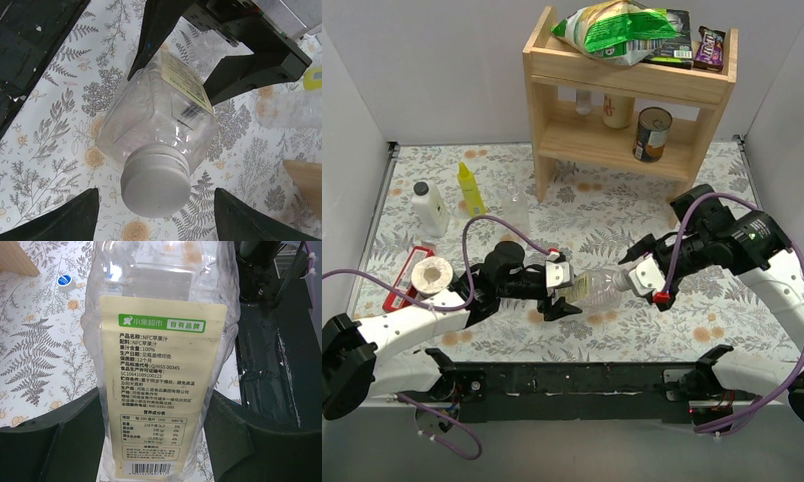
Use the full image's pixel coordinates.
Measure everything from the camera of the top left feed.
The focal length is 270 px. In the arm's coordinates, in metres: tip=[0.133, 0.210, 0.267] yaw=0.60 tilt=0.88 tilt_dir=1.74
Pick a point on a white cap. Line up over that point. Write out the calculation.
White cap: pixel (156, 181)
Where the gripper would land: (155, 194)
Error right in the image: about -0.001 m
Error up in the image: about 0.008 m
Image right, in the arm's axes = (cos(yaw), sin(yaw)) = (cos(0.60), sin(0.60)) = (0.825, 0.565)
Image up, in the arm's axes = (-sin(yaw), cos(yaw)) = (-0.565, 0.825)
Move = error right * image right + error up * image up = -0.001 * (0.825, 0.565) + 0.008 * (-0.565, 0.825) = (-0.005, 0.006) m
Goal = tip + move = (0.133, 0.210) + (-0.005, 0.006) = (0.128, 0.216) m
Distance to move = sqrt((-0.005)^2 + 0.006^2) = 0.008 m
Lined up before moving (within 0.02 m)? 0.008 < 0.02, so yes
